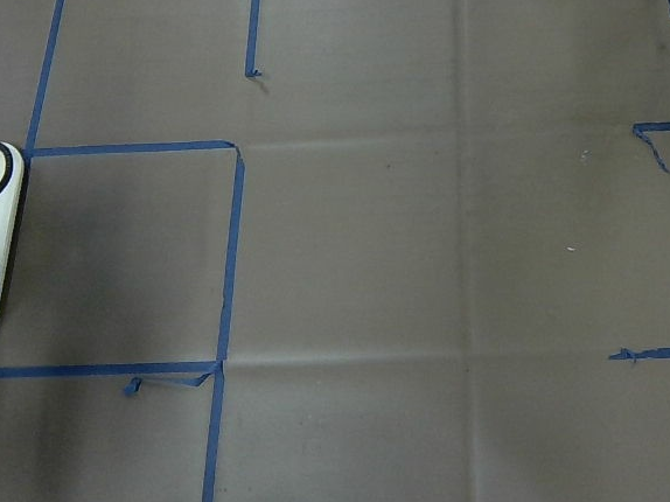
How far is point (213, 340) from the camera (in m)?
0.805
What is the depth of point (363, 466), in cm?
74.9
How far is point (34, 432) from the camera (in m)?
0.779
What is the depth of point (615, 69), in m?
0.908
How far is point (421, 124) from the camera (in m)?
0.892
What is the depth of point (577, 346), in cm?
78.7
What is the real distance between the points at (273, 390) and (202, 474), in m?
0.096
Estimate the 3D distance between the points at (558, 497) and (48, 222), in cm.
59.1
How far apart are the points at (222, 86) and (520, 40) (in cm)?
34.4
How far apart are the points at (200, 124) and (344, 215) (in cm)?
20.0
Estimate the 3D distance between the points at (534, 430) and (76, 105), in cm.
61.6
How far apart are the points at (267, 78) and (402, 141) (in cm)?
17.8
